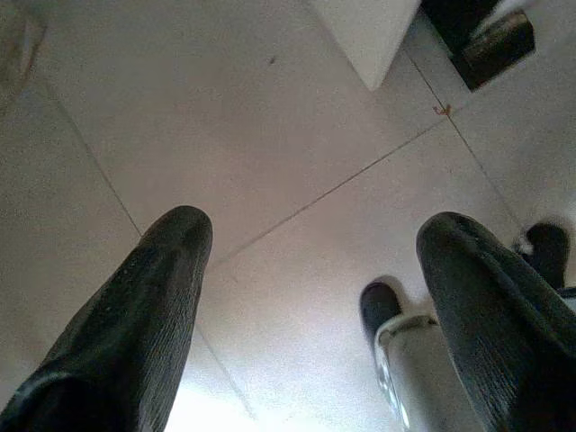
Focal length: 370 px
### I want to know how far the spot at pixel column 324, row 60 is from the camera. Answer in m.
About 0.642 metres

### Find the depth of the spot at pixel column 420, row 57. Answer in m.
About 0.630 metres

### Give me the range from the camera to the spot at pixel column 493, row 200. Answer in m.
About 0.622 metres

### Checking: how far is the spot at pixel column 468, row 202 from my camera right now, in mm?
About 625 millimetres

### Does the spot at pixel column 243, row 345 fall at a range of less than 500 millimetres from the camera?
No

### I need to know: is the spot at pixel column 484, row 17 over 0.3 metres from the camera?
Yes

